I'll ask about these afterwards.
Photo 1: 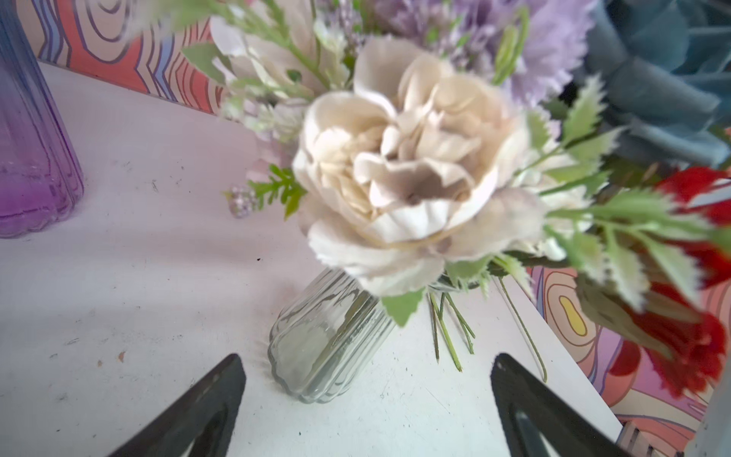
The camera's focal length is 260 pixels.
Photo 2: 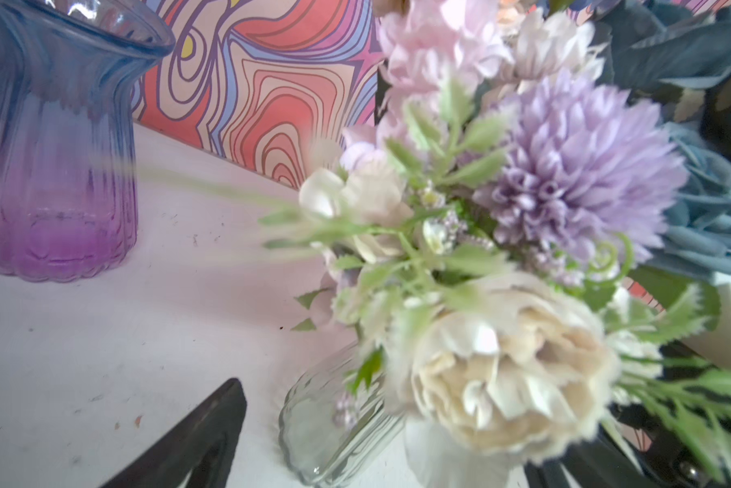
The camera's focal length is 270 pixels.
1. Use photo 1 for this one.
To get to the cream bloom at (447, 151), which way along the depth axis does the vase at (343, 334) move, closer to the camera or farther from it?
Closer
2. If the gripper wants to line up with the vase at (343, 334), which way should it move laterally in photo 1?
Left
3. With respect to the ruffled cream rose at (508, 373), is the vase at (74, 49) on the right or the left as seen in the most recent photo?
Left
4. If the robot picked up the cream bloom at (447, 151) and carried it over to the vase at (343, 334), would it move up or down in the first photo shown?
Down
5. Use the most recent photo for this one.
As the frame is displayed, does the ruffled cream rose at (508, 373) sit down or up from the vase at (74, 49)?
Down
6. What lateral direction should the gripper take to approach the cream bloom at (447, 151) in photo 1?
Right
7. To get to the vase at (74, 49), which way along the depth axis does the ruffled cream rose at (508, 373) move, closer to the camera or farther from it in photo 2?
Farther
